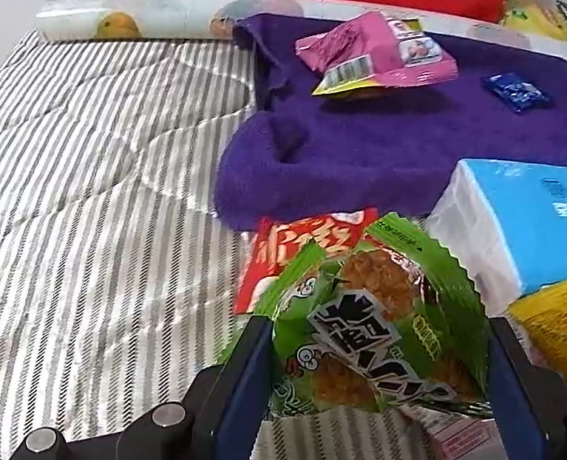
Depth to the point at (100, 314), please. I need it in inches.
8.2

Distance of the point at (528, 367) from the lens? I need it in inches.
3.1

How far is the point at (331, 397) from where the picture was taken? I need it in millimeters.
107

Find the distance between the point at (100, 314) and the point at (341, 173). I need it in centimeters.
14.2

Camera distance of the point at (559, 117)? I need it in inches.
14.4

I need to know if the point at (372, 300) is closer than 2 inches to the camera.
No

